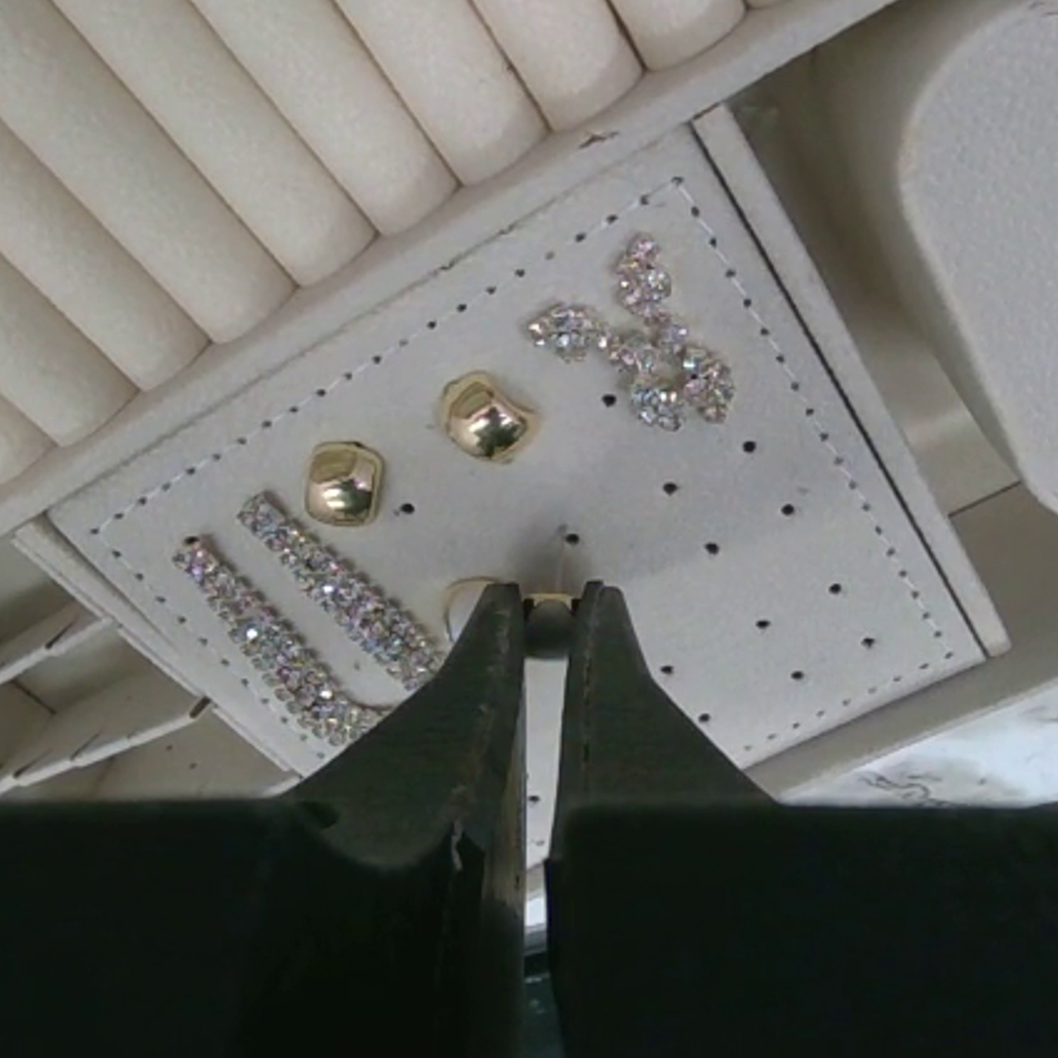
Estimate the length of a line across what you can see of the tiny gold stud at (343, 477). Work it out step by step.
Physical size ≈ 1.2 cm
Edge pixels: (337, 526), (349, 442)
Apparent size = √((349 − 337)² + (526 − 442)²) = 85 px
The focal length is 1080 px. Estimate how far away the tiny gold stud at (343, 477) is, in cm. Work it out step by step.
Depth = focal length × physical size ÷ apparent size = 1080 × 1.2 ÷ 85 = 15.2 cm
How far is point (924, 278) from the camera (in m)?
0.12
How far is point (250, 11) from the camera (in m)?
0.12
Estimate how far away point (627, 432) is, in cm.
14.3
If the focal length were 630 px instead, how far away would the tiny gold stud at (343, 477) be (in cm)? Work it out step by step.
Depth = focal length × physical size ÷ apparent size = 630 × 1.2 ÷ 85 = 8.9 cm
